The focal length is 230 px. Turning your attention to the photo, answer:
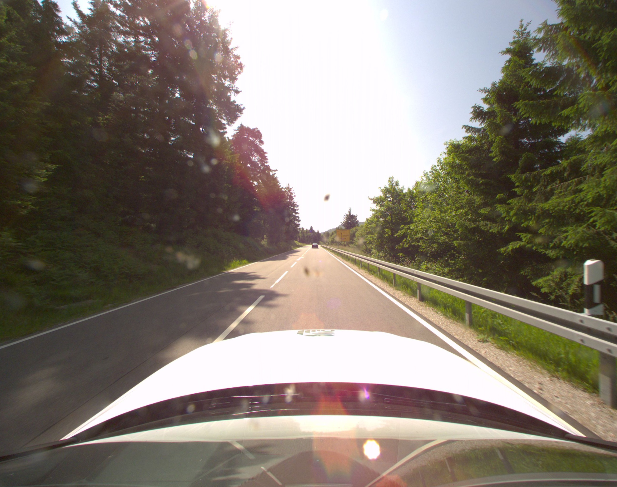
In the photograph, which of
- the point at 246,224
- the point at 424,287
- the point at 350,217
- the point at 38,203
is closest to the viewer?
the point at 424,287

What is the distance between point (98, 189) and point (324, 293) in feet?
46.6

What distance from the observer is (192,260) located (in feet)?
49.3

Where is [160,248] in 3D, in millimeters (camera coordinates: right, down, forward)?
(-9176, 351, 13902)

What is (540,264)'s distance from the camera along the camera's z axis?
8.88 meters

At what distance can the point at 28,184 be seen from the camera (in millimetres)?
9047

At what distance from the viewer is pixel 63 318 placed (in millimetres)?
5341

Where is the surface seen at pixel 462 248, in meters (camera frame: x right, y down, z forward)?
(7.62, 0.31, 11.78)

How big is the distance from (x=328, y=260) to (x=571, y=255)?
554 inches

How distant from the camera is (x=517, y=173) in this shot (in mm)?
10125

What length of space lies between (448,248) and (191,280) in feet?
54.1

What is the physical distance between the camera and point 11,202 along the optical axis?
744 cm

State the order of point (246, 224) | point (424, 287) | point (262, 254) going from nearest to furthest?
point (424, 287), point (262, 254), point (246, 224)

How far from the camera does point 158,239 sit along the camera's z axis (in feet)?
49.3

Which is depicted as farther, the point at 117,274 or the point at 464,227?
the point at 464,227

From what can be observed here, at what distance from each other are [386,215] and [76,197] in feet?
84.0

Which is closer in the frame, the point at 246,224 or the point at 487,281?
the point at 487,281

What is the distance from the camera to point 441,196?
16.4 m

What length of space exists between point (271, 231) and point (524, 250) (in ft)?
125

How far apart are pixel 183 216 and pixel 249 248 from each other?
40.0 ft

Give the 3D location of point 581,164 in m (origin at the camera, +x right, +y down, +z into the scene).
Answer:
(8.34, -2.36, 7.17)

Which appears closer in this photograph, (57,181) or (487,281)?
(487,281)

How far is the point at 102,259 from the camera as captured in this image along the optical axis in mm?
9114
